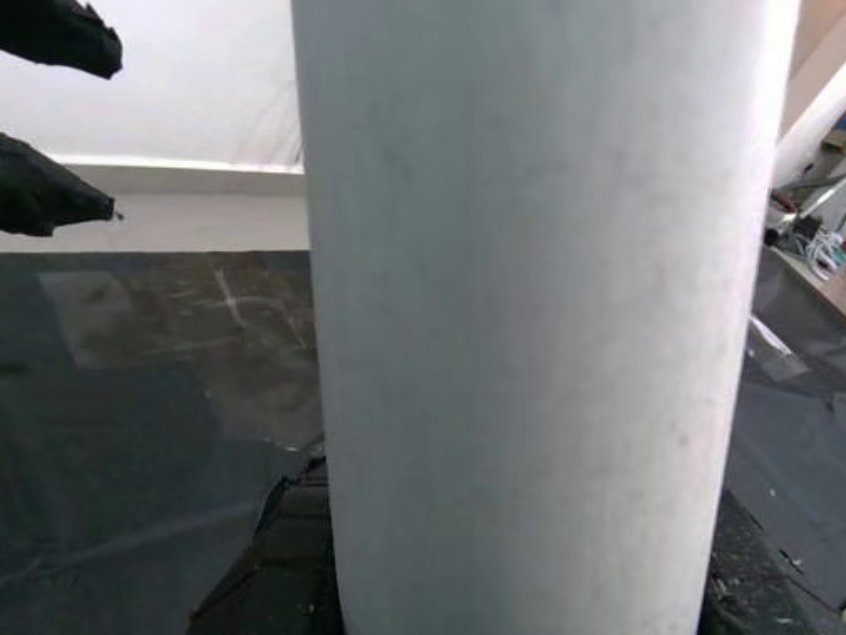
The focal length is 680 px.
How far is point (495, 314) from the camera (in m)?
0.049
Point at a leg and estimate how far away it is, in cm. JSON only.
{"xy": [530, 386], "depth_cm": 5.0}
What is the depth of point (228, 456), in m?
0.283
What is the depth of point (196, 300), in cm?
33.4
